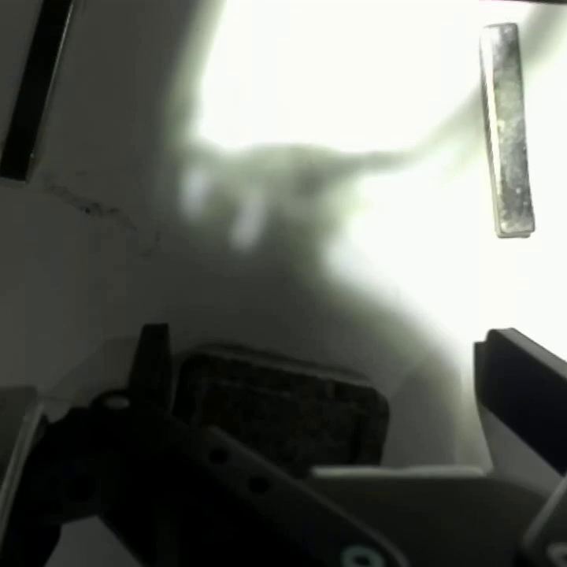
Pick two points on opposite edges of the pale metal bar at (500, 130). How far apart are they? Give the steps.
Real size ≈ 1.2 cm
Opposite edges: (485, 132), (525, 129)
Size in the image = √((525 − 485)² + (132 − 129)²) = 40 px
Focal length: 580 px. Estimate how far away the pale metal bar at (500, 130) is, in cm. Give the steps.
Depth = focal length × real size / size in the image = 580 × 1.2 / 40 = 17.4 cm
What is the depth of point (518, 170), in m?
0.173
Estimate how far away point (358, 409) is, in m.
0.162
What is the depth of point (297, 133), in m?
0.180
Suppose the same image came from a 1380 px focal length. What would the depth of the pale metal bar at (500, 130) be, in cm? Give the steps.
Depth = focal length × real size / size in the image = 1380 × 1.2 / 40 = 41.4 cm
